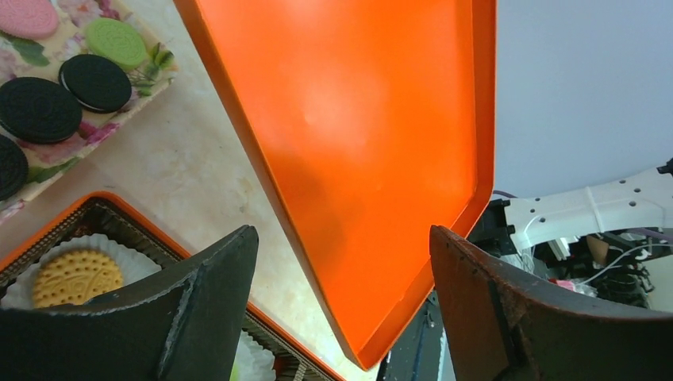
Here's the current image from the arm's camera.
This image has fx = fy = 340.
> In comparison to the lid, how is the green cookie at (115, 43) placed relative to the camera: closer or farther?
farther
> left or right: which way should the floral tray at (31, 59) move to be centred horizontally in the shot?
right
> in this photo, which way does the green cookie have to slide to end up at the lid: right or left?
right
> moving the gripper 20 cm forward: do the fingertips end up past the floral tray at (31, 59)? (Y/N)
Y
